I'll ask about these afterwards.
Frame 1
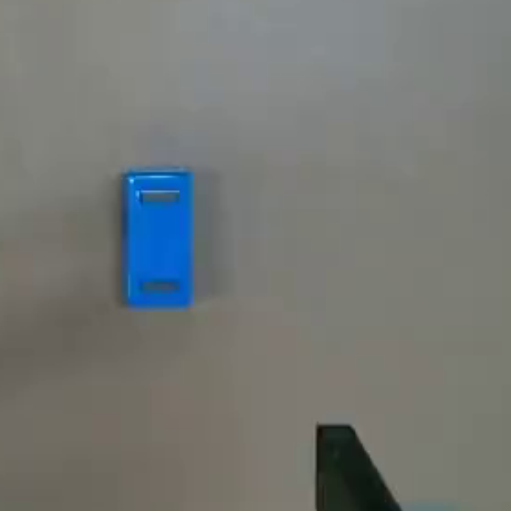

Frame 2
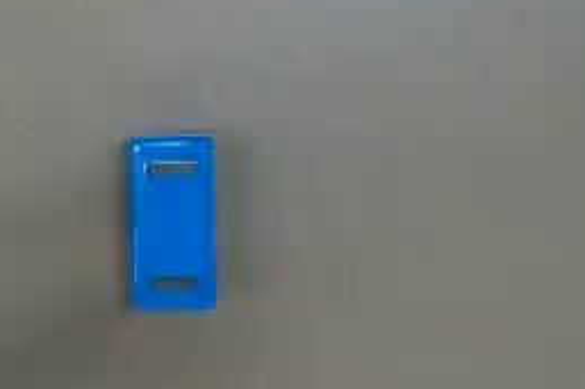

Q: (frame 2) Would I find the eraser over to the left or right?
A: Left
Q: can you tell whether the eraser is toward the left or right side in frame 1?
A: Left
